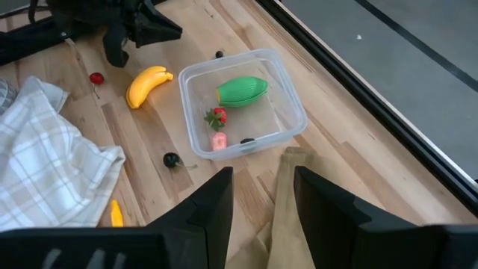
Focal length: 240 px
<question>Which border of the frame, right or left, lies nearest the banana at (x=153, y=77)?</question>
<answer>left</answer>
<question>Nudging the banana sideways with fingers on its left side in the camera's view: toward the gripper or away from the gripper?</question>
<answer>toward the gripper</answer>
